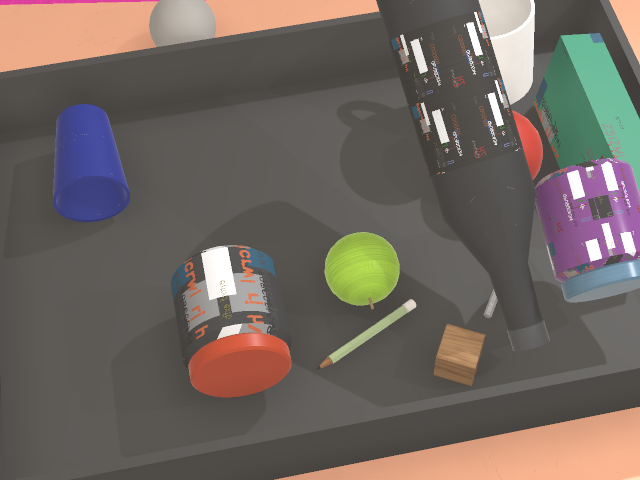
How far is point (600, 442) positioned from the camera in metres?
0.912

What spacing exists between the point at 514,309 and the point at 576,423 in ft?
0.357

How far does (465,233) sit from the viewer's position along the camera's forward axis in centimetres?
89.2

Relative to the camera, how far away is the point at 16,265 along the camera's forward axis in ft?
3.309

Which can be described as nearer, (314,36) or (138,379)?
(138,379)

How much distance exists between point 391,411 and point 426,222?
23.2 cm

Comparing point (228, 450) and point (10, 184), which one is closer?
point (228, 450)

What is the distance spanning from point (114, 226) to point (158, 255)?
52mm

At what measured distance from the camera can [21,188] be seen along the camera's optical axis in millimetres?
1055

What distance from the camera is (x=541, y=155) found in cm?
100.3

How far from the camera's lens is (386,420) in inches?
33.45

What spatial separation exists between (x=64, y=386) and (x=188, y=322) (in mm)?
131

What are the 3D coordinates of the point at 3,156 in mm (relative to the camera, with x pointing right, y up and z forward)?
(-295, 78, 1075)

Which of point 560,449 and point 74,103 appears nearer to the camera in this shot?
point 560,449

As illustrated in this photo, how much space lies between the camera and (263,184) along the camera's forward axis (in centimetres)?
105.3

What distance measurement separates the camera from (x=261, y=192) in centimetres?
104.8

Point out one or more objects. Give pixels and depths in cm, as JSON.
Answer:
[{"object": "jar", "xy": [592, 228], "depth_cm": 87.0}, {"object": "bottle", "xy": [470, 146], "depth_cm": 87.0}]

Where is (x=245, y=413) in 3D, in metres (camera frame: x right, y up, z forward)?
(-0.060, -0.139, 0.928)
